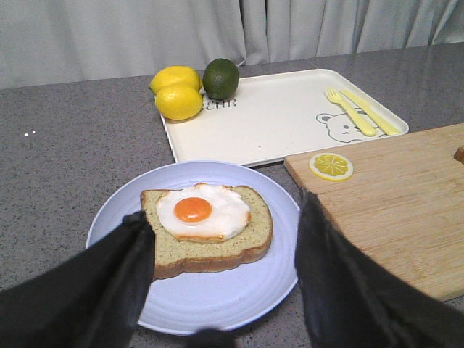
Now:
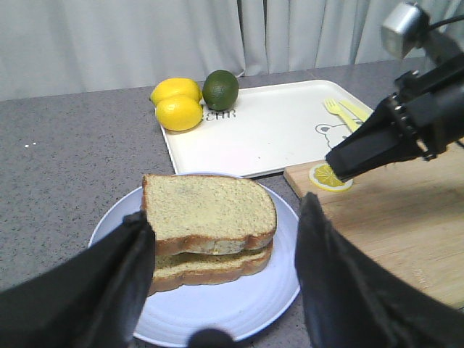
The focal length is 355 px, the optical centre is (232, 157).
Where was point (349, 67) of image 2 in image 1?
[350, 56]
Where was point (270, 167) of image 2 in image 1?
[271, 156]
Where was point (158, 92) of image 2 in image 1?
[158, 81]
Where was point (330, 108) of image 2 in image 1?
[331, 97]
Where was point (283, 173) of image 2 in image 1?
[283, 162]
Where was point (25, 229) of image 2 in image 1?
[25, 217]
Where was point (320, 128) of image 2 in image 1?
[321, 117]
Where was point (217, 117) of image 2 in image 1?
[218, 106]
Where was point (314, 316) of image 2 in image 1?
on the gripper
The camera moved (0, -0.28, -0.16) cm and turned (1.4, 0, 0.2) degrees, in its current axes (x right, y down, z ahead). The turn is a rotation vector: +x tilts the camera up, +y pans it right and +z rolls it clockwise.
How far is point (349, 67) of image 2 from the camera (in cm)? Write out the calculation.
Same point in image 1: (350, 56)
Lens distortion: small
Corrected for the turn = (350, 56) rotated by (-1.4, 0, -0.2) degrees = (349, 65)
Shift in y = 65 - 67 = -2 px, too small to triangulate
Depth by eye ≈ 85.5 cm
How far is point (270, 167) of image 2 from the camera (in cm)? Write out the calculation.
Same point in image 1: (271, 156)
Lens distortion: small
Corrected for the turn = (271, 156) rotated by (-1.4, 0, -0.2) degrees = (271, 165)
Shift in y = 165 - 167 = -2 px, too small to triangulate
Depth by eye ≈ 51.8 cm
